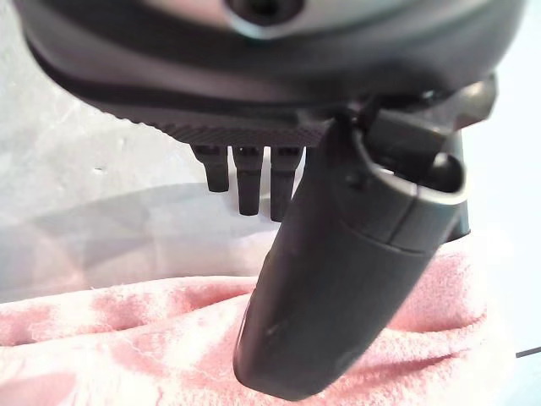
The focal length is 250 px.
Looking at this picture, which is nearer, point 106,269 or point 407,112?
point 407,112

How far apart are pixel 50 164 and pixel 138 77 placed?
207 millimetres

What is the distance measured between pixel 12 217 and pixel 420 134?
0.277 metres

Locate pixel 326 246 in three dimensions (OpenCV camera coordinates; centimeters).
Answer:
(1.3, 0.8, 6.3)

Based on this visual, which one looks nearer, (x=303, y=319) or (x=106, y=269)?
(x=303, y=319)

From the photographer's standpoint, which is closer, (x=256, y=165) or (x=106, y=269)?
(x=256, y=165)

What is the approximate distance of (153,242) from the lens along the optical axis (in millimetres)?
199

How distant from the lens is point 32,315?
0.467ft

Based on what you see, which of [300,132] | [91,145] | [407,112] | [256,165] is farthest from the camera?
[91,145]

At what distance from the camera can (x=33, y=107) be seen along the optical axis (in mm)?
197

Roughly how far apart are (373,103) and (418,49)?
12mm

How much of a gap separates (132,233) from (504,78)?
33.7 centimetres

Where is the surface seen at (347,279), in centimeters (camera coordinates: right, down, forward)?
(1.8, 1.7, 6.3)

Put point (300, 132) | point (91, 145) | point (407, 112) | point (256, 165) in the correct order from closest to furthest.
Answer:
point (407, 112), point (300, 132), point (256, 165), point (91, 145)

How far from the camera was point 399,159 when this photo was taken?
0.186 ft

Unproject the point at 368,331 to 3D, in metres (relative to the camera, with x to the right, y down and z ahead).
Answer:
(0.027, 0.033, 0.071)

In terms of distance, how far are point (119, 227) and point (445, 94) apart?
0.216 metres

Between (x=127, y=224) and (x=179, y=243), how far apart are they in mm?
43

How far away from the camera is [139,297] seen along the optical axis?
0.162 m

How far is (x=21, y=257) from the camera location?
196mm

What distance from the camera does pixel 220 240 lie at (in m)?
0.199

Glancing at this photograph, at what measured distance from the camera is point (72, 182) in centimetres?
19.7

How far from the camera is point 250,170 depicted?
15.5cm
